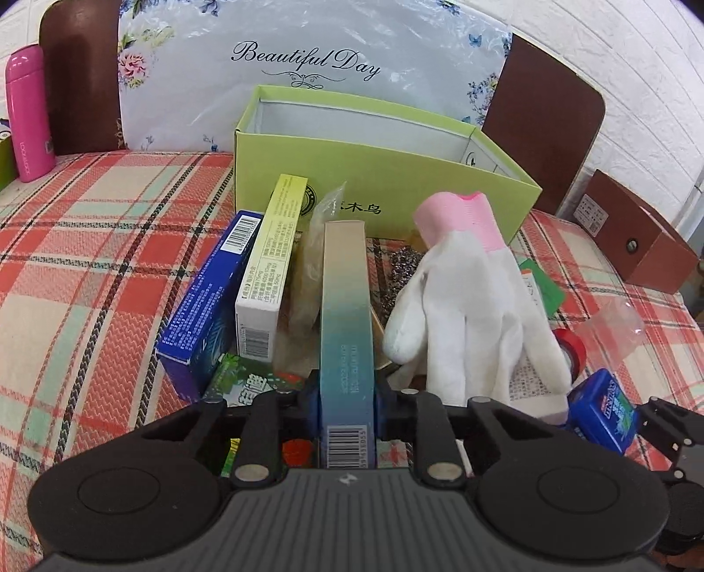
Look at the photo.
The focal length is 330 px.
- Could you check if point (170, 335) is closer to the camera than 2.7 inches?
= No
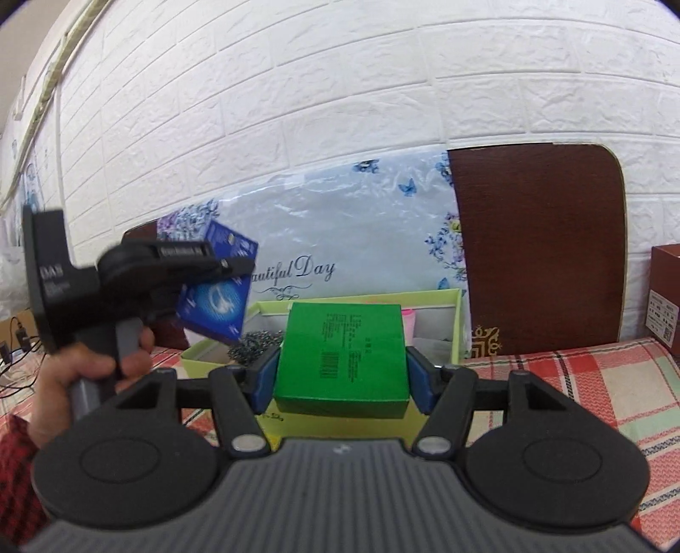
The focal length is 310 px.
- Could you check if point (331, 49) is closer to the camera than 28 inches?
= Yes
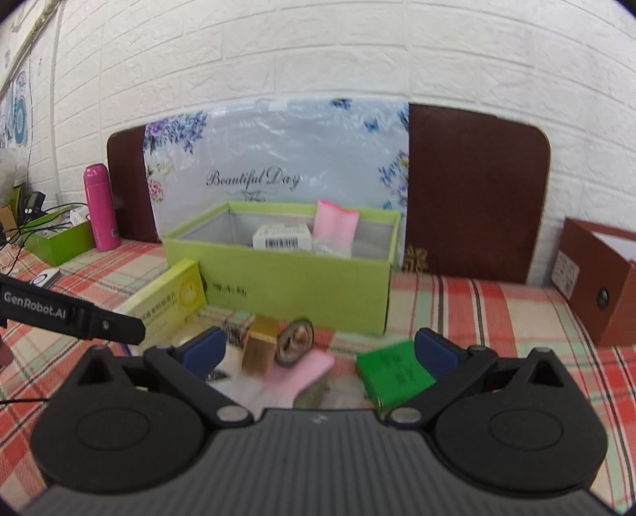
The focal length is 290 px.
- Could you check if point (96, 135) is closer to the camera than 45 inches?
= Yes
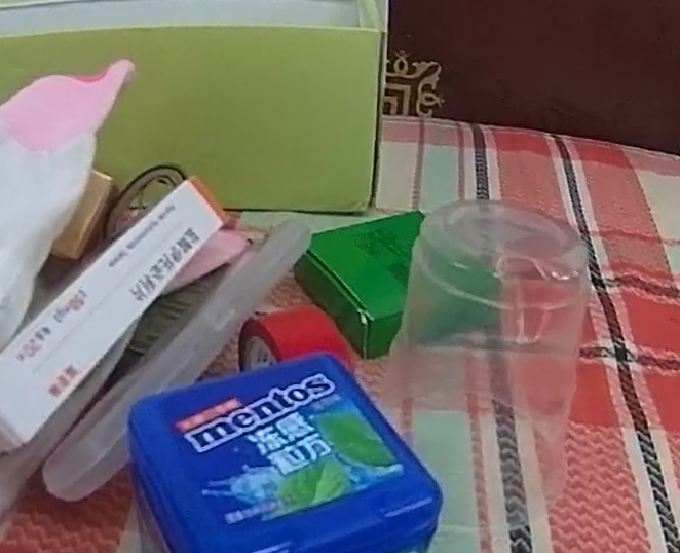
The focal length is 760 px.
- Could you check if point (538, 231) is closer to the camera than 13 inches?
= Yes
